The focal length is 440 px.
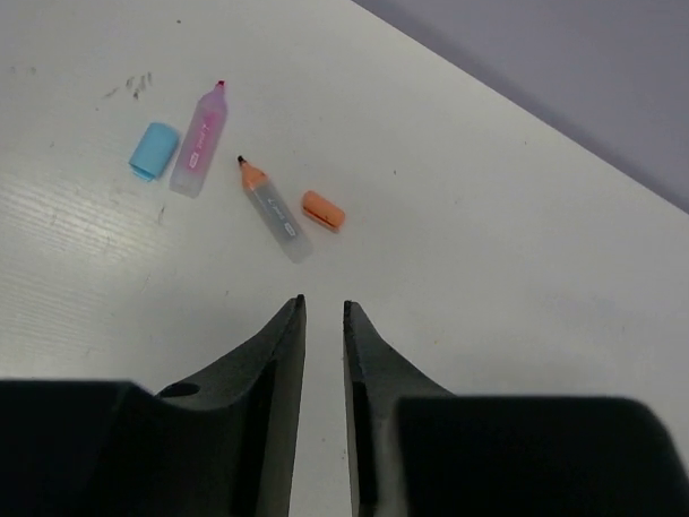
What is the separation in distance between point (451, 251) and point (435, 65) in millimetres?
205

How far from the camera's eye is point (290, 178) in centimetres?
40.8

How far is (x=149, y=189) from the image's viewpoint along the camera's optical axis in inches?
14.11

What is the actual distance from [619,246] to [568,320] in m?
0.140

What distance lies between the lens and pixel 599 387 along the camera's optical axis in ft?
1.874

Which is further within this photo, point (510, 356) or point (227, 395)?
point (510, 356)

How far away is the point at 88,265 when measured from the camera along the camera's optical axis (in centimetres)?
33.9

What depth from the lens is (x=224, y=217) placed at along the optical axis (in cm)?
38.3

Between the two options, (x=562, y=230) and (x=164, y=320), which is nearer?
(x=164, y=320)

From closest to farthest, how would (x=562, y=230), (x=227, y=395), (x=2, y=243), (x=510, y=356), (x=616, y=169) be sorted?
(x=227, y=395) → (x=2, y=243) → (x=510, y=356) → (x=562, y=230) → (x=616, y=169)

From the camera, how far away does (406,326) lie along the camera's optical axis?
1.491 ft

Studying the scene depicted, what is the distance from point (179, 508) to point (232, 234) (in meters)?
0.346

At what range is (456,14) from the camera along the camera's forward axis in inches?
16.73

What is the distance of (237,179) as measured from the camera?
38.7 centimetres

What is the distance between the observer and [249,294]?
1.279 feet

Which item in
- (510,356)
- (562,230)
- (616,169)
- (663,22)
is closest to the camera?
(663,22)

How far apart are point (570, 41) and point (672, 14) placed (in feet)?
0.257

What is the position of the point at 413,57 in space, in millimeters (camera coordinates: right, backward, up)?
(74, -470, 215)

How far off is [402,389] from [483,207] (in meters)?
0.455

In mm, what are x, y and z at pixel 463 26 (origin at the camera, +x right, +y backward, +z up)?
(118, -438, 231)

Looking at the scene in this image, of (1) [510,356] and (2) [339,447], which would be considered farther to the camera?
(1) [510,356]

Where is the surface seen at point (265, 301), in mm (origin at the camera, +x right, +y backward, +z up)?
(-71, -395, -38)

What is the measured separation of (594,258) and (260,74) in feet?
1.541
